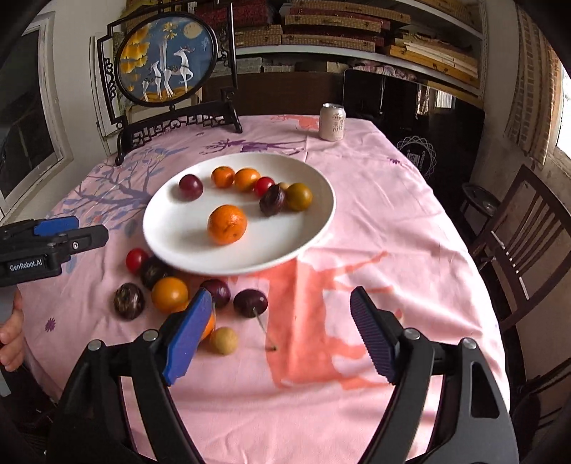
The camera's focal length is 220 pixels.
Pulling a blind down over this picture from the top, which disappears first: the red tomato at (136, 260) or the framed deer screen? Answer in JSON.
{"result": "the framed deer screen"}
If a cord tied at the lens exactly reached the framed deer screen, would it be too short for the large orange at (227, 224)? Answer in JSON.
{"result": "no"}
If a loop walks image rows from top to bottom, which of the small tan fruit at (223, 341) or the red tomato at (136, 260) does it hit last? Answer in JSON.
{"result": "the small tan fruit"}
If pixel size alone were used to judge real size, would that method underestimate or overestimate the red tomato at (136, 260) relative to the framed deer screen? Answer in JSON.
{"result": "overestimate"}
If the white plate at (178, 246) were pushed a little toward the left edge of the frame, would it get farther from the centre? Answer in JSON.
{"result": "yes"}
